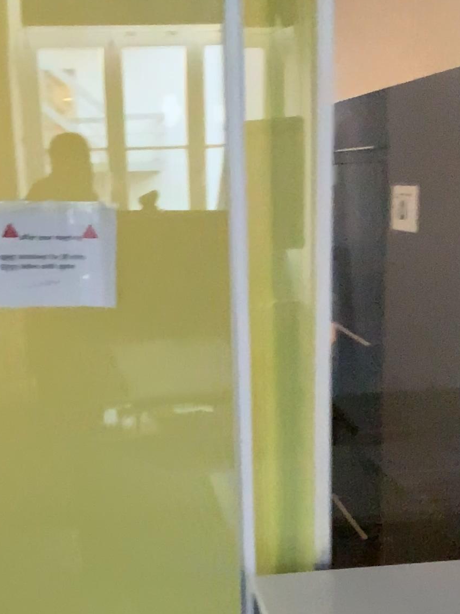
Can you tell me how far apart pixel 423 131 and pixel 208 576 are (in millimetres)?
1382

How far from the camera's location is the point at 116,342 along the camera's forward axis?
1.94 meters

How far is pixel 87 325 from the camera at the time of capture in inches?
75.8

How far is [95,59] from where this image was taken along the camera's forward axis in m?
1.84

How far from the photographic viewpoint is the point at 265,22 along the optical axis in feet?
6.24

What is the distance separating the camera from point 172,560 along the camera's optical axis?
2049 mm

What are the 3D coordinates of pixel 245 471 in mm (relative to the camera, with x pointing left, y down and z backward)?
(-35, 382, -1991)

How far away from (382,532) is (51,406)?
1444mm

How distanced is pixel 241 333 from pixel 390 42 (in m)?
2.93

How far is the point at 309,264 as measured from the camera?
1.99m

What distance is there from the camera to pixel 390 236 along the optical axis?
9.18 feet

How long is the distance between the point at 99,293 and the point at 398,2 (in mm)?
3063

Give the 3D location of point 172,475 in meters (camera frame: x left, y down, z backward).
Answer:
(0.14, 0.40, -2.01)

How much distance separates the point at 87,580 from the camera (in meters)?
2.02

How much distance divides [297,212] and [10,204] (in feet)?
2.08

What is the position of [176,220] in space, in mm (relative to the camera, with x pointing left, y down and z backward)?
(119, -190, -1925)

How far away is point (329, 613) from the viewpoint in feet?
5.85
